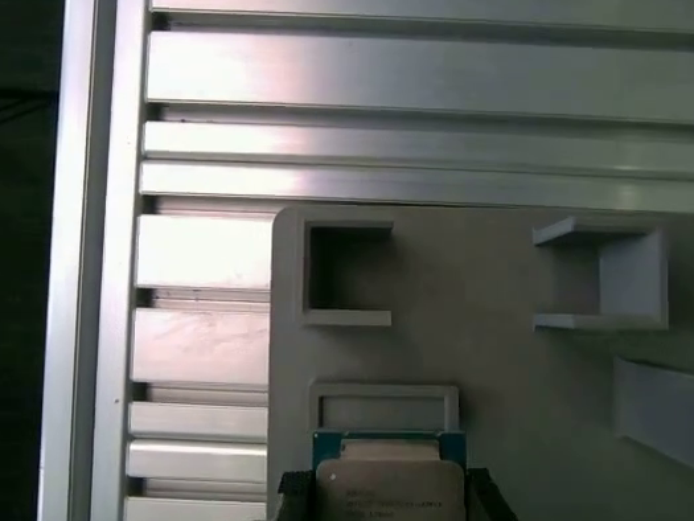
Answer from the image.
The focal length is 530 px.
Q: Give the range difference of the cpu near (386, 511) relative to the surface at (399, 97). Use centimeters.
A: -8.4 centimeters.
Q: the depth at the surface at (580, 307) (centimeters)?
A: 21.2 centimeters.
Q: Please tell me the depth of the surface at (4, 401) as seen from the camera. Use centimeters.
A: 106.3 centimeters.
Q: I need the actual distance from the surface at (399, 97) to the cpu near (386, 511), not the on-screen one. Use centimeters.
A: 16.4 centimeters.
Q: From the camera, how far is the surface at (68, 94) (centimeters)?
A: 23.0 centimeters.
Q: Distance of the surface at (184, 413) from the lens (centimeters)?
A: 21.9 centimeters.
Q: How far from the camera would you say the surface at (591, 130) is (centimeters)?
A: 22.6 centimeters.
